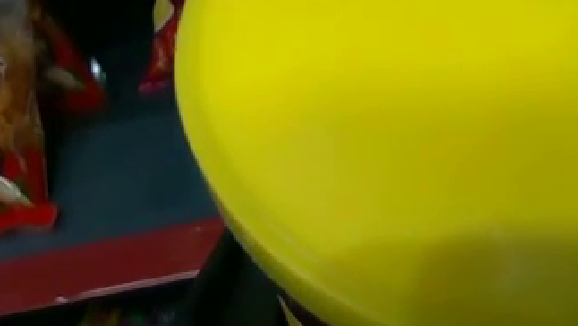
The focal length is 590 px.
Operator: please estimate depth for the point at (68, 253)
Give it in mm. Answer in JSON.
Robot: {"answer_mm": 435}
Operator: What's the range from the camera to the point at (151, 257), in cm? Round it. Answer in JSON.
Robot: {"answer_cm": 42}
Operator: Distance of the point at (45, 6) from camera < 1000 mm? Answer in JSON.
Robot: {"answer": true}
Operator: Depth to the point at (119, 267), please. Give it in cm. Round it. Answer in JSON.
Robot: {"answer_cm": 43}
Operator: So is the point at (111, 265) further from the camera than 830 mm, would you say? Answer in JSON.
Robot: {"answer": false}
